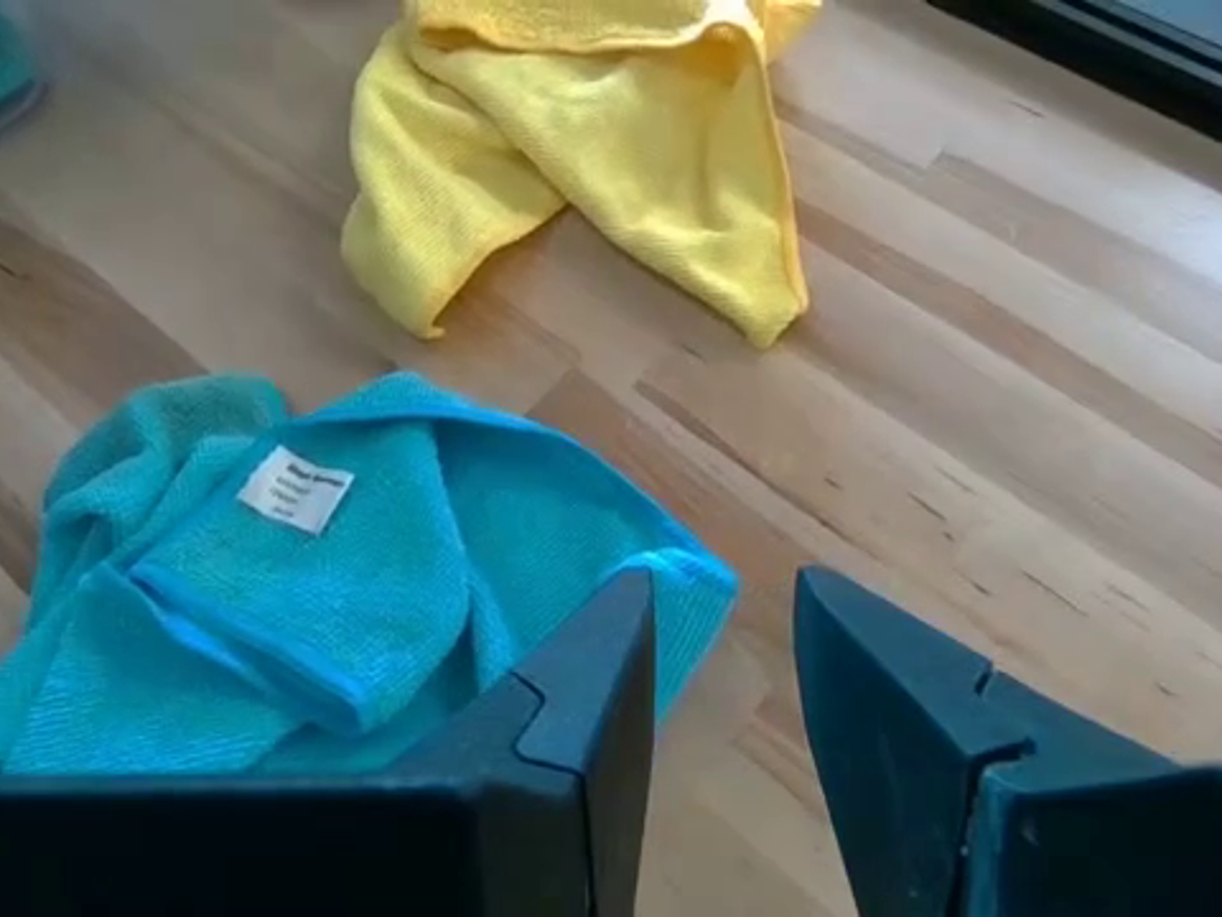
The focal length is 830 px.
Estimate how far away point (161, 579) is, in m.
0.23
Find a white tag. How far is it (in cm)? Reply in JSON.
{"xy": [294, 492], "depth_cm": 24.5}
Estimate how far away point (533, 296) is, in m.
0.30
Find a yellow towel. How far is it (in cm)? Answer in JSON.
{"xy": [535, 103], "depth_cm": 31.1}
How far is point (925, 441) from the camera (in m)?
0.27
